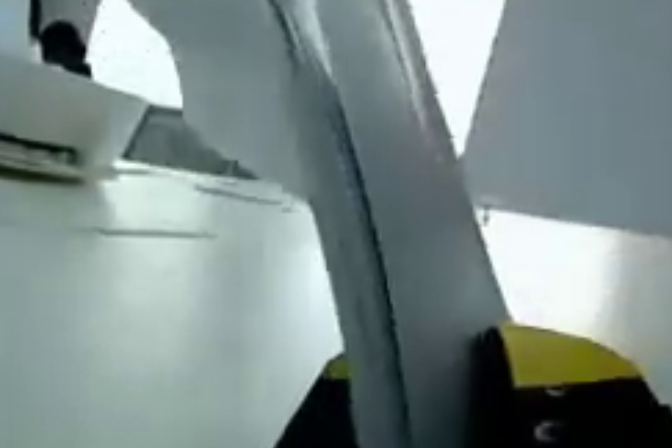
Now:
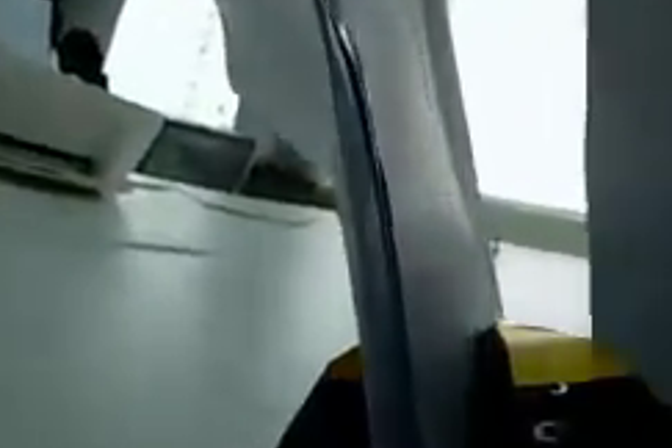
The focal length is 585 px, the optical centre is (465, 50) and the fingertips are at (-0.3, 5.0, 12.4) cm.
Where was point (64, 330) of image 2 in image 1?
[56, 321]
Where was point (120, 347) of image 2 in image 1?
[115, 334]
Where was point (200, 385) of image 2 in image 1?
[197, 369]
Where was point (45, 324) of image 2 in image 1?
[36, 317]
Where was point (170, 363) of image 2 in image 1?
[165, 348]
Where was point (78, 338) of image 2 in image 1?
[72, 328]
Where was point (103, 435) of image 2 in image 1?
[100, 425]
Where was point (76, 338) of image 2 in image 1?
[69, 329]
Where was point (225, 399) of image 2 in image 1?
[223, 382]
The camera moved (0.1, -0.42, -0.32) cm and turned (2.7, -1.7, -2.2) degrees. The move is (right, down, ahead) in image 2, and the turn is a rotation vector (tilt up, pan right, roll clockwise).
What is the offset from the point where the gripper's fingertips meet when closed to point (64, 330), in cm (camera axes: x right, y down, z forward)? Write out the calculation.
In image 1: (56, 321)
Lens distortion: too large to triangulate
Estimated depth ≈ 23.1 cm
Right of the camera ≈ -21.5 cm
Down from the camera ≈ 15.0 cm
Offset = (right, down, depth) - fingertips = (-21.5, 15.0, 23.1) - (-0.3, 5.0, 12.4) = (-21.2, 10.0, 10.7) cm
Would closing now pinch that exact spot? no
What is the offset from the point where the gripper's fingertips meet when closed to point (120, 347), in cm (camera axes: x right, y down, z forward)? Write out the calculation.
In image 1: (115, 334)
Lens distortion: too large to triangulate
Estimated depth ≈ 24.2 cm
Right of the camera ≈ -18.5 cm
Down from the camera ≈ 15.9 cm
Offset = (right, down, depth) - fingertips = (-18.5, 15.9, 24.2) - (-0.3, 5.0, 12.4) = (-18.2, 10.9, 11.8) cm
Would closing now pinch that exact spot? no
